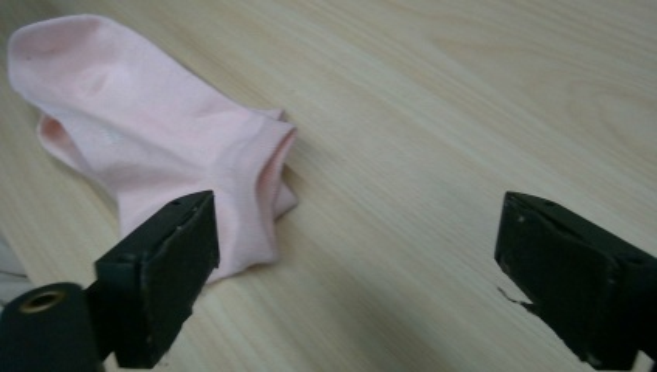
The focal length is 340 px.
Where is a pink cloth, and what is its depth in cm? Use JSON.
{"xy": [140, 126], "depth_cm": 18.7}
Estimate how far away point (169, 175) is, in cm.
17.6
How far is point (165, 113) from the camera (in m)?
0.18
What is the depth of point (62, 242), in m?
0.17
